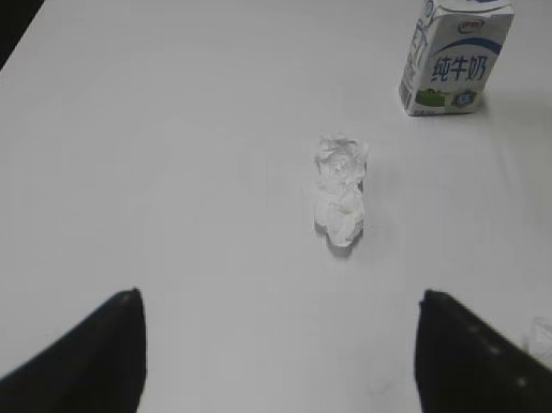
The camera sees point (x=267, y=19) at a depth of 56.0 centimeters.
The camera depth at point (x=332, y=140) is 43.2 centimeters.
The distance between the camera and point (x=91, y=14) comes out to 55.8 centimeters.
Point (x=203, y=392) lies at roughly 32.6 centimeters from the camera.
